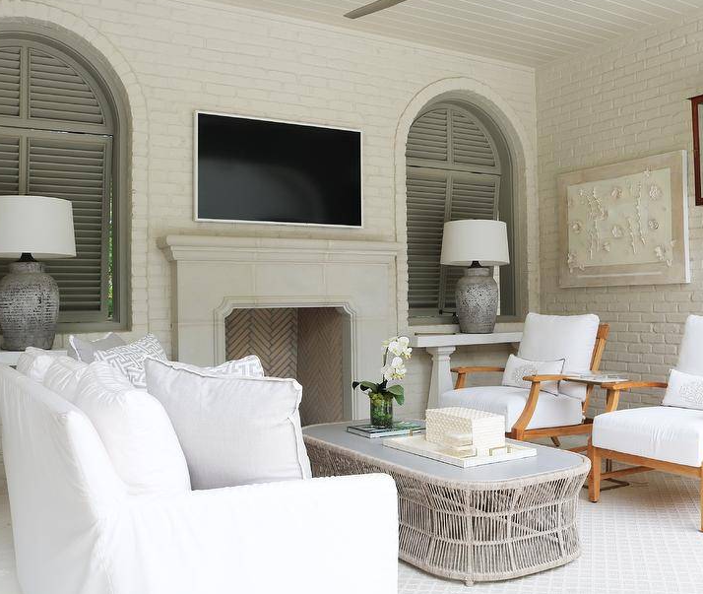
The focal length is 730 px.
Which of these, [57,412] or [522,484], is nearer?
[57,412]

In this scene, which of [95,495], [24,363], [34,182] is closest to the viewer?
[95,495]

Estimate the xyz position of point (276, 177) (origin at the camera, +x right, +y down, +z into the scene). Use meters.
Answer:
(-0.54, -0.86, 5.30)

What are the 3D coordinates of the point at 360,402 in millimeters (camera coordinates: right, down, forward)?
(68, 772, 5376)

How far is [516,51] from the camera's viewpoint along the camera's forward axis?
611 centimetres

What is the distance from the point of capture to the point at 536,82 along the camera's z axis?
655 centimetres

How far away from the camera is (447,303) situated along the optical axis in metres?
6.34

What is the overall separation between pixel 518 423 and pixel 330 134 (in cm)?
254

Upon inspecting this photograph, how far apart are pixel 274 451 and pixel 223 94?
3682 mm

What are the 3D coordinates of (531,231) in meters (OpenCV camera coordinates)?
(1.59, -0.58, 6.51)

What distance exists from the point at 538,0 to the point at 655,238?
1.91 metres

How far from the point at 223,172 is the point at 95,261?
1043 millimetres

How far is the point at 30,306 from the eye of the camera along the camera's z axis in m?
4.18

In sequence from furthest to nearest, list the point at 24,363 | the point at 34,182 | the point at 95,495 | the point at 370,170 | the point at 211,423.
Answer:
1. the point at 370,170
2. the point at 34,182
3. the point at 24,363
4. the point at 211,423
5. the point at 95,495

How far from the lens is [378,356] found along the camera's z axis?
549cm

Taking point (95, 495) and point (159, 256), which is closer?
point (95, 495)

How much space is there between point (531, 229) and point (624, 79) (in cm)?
144

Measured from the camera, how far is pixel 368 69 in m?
5.69

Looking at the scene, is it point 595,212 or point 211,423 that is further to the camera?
point 595,212

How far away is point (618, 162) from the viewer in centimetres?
577

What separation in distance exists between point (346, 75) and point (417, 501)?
12.0 feet

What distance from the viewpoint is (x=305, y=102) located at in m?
5.41

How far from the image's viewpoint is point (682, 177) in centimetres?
525
